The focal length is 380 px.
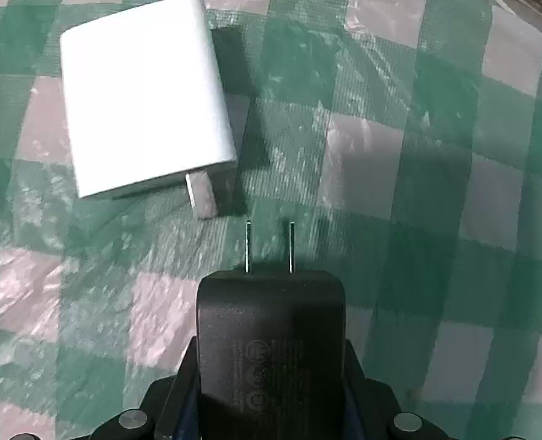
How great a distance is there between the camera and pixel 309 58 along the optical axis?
128 millimetres

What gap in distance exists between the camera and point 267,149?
0.428 feet

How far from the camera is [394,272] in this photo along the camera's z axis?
133mm

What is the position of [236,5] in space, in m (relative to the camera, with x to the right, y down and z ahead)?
(-0.013, -0.082, 0.129)

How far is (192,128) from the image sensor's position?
0.352 feet

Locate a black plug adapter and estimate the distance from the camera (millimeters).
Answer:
(269, 380), 83 millimeters

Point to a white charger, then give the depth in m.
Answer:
[144, 94], 0.104 m

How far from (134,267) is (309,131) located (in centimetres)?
7.7

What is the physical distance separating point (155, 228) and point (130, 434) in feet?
0.248

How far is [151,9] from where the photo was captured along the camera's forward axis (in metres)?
0.105

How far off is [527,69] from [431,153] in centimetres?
6.3

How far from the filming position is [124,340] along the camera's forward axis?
4.92 inches

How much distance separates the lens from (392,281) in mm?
132

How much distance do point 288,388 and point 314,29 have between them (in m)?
0.119

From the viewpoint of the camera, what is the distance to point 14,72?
0.407 ft

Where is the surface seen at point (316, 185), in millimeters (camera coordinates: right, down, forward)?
(16, -12, 132)
